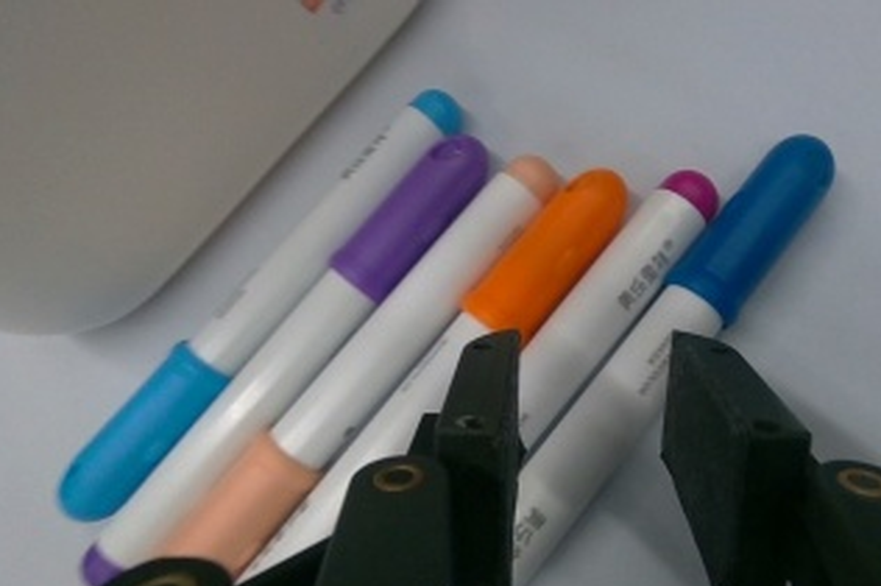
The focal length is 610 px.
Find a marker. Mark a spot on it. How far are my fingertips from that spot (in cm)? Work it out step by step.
Where the fingertips would meet: at (582, 370), depth ≈ 11.2 cm
Marker: at (124, 453), depth ≈ 14.0 cm
Ahead = object depth - fingertip depth = 14.0 - 11.2 = 2.8 cm
Right of the fingertips ≈ -10.5 cm
Down from the fingertips ≈ 2.1 cm
Total distance = √(ahead² + right² + down²) = √(2.8² + (-10.5)² + 2.1²) = 11.1 cm
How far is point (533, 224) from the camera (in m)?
0.140
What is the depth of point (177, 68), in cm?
12.5
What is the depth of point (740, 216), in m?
0.131
